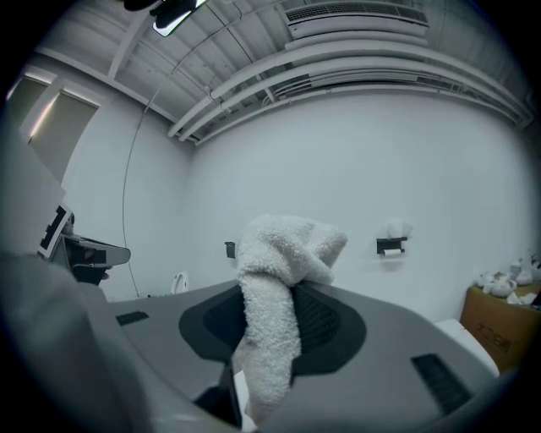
Please tell me the depth of the cloth at pixel 275,321 as seen from the camera.
=> ~75 mm
Which is nearer to us in this shot, pixel 335,171 or pixel 269,134?
=> Pixel 335,171
What's the distance to pixel 189,235 from the camera position?
=> ~1445 mm
depth check: pixel 155,213 vs pixel 306,117, which is farther
=> Pixel 155,213
How far away does pixel 320,128 sit from the point where this was shot?
=> ~935 mm
How far is the cloth at pixel 275,321 located from pixel 251,138?
=> ~1518 mm
How far is pixel 251,138 from where the picture was taken?
=> ~1248 mm
Checking: how far is pixel 189,235 from pixel 155,213?
=> ~528 mm
